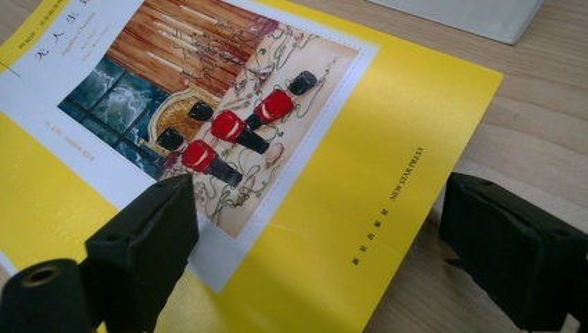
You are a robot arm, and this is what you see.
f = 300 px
z offset the spot at [94, 133] from the cover near [387, 104] (cm) = 2.6
z offset the spot at [179, 56] from the spot at [183, 243] (cm) = 7.2
z offset the spot at [78, 174] from the spot at [554, 154] (cm) = 3.1
est. distance the cover near [387, 104] to the spot at [78, 174] (cm) = 14.1
